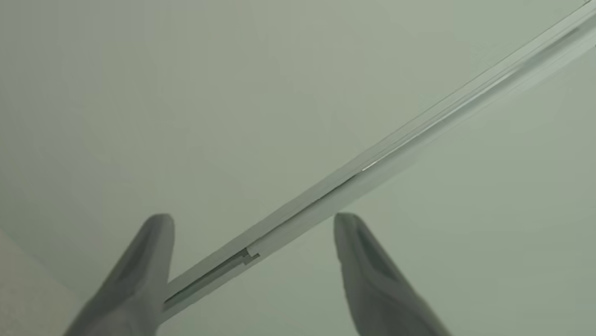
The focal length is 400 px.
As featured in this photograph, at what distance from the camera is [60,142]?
22.72 inches

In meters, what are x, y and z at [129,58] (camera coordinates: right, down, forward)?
(-0.243, -0.157, 0.564)

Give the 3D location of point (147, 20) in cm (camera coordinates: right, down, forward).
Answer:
(-21.2, -20.7, 55.3)

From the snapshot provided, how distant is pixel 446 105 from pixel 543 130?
21.3 cm

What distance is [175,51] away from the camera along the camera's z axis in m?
0.577

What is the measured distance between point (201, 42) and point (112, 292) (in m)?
0.558

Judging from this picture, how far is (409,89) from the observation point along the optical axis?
699mm

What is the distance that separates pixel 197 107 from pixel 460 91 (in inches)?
17.53

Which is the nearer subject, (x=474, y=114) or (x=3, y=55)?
(x=3, y=55)

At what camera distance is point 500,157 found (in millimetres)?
792

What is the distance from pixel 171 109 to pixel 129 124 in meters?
0.067

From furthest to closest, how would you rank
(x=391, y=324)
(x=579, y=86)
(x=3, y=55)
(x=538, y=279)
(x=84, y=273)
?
1. (x=538, y=279)
2. (x=579, y=86)
3. (x=84, y=273)
4. (x=3, y=55)
5. (x=391, y=324)

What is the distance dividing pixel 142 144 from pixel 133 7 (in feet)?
0.652

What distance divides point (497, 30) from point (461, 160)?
22.9 centimetres

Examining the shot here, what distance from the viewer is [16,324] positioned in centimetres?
30.3

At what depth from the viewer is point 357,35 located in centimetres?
64.3

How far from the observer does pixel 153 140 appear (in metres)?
0.614

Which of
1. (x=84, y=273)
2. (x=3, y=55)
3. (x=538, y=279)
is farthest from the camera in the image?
(x=538, y=279)

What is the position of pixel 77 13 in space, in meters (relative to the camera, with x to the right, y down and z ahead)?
(-0.301, -0.212, 0.526)

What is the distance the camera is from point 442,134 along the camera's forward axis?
740mm

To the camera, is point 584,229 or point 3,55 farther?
point 584,229

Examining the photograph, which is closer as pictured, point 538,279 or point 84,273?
point 84,273

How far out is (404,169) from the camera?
29.84 inches
